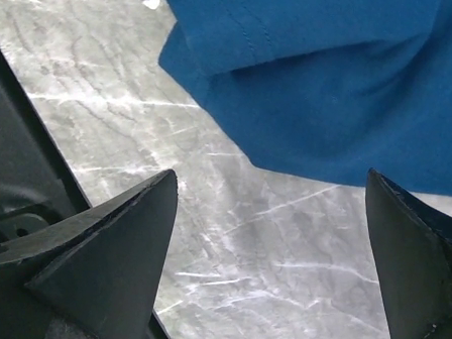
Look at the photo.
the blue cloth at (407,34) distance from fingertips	7.6 cm
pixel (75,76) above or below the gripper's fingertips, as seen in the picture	above
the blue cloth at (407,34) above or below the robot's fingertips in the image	above
